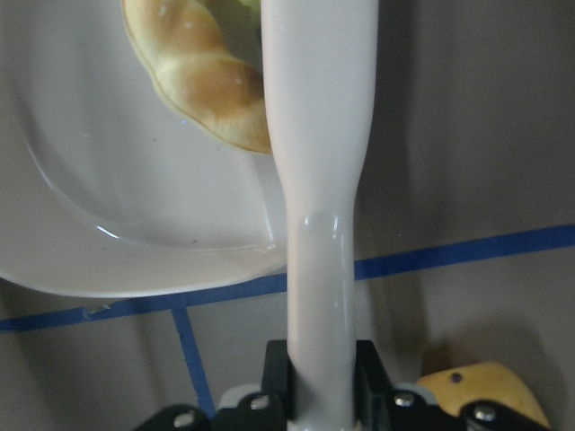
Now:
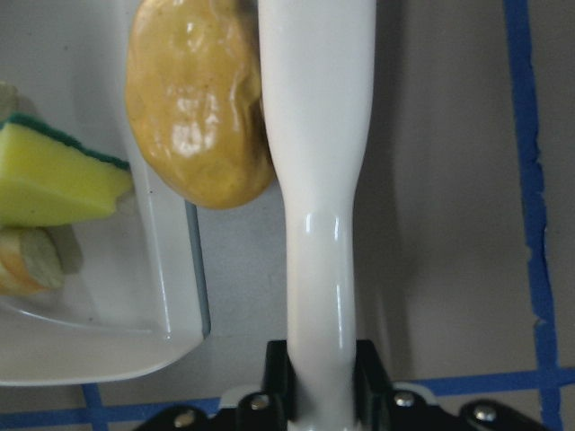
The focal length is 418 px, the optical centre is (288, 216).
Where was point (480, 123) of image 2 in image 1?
out of view
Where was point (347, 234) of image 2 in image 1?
moved
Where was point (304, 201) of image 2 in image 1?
moved
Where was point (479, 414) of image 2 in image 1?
on the gripper
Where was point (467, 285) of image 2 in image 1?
out of view
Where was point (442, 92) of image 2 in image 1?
out of view
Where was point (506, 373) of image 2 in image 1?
out of view
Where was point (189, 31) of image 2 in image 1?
out of view
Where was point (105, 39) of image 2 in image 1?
hidden
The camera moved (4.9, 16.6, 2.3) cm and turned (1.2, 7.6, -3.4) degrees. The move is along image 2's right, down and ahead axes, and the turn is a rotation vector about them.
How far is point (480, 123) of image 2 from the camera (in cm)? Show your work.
In image 1: out of view, so can't triangulate
Depth ≈ 18.4 cm
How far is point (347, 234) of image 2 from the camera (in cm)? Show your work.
In image 1: it moved, so can't triangulate
Depth ≈ 14.5 cm
